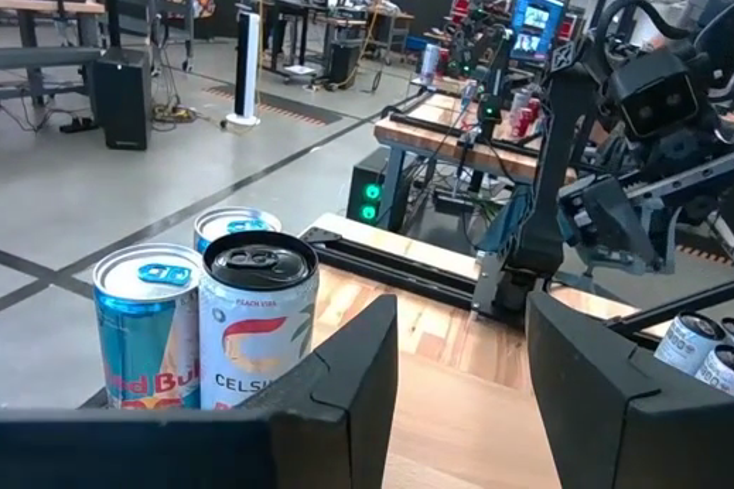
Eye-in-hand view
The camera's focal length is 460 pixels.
L/R of the silver blue-tabbed can at (222, 221) w.r.t. gripper - left
end effector approach distance the silver blue-tabbed can at (222, 221) - 18.1 centimetres
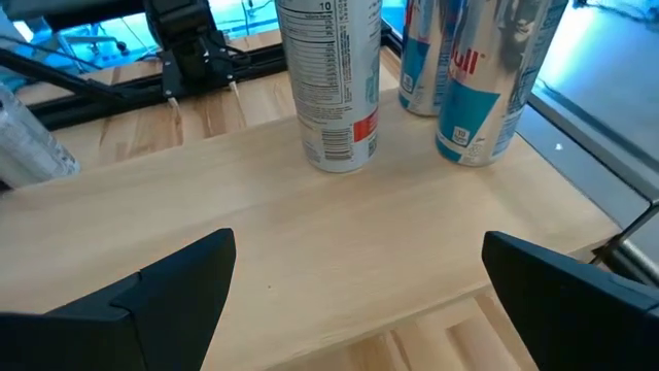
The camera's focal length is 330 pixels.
L/R of the silver canned beverage at (430, 14) w.r.t. gripper - right
end effector approach distance the silver canned beverage at (430, 14) - 15.3 centimetres
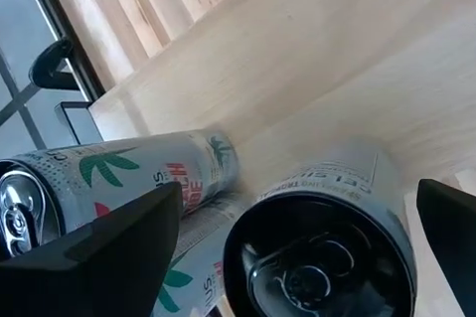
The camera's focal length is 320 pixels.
L/R of the canned beverage at (45, 190) w.r.t. gripper - left
end effector approach distance the canned beverage at (45, 190) - 1.1 centimetres
